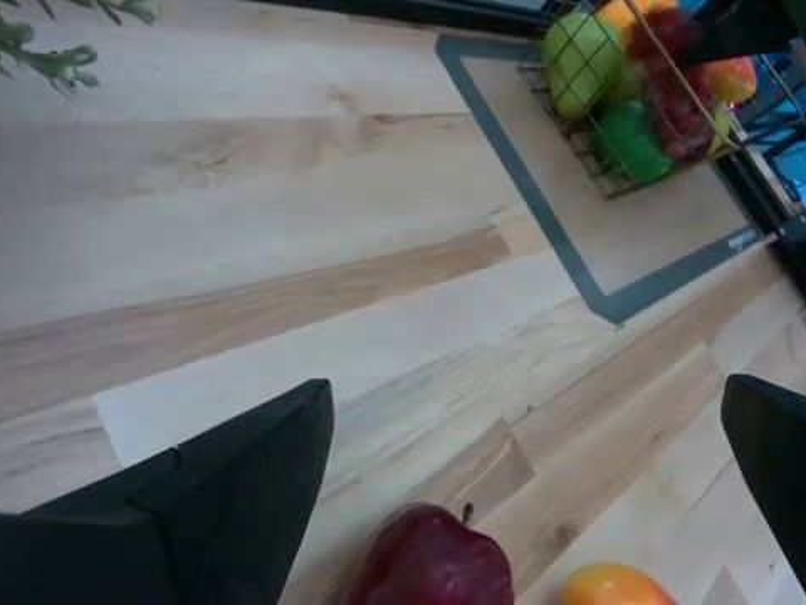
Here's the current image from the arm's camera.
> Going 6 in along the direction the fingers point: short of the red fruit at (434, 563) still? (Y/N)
N
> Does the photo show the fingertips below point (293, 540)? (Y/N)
N
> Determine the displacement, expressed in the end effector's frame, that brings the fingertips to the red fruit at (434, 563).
1.1 in to the left, 4.2 in down, 2.5 in forward
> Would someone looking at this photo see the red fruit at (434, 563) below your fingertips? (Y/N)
Y
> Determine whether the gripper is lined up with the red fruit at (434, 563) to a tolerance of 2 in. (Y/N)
N
